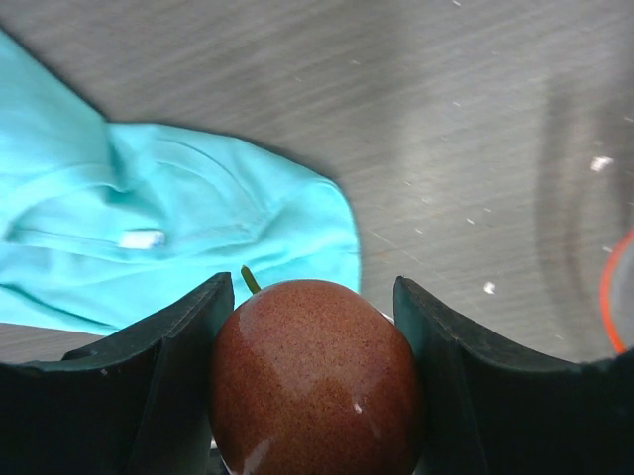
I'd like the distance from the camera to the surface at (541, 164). 24.2 cm
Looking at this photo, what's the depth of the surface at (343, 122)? 24.4 cm
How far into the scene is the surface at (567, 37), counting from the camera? 21.0 cm
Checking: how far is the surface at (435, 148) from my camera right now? 24.5 cm
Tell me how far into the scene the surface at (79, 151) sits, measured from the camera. 23.8 cm
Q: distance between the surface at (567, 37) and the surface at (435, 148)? 8.9 cm
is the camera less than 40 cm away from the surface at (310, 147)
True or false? True
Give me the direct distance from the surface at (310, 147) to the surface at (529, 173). 14.1 cm
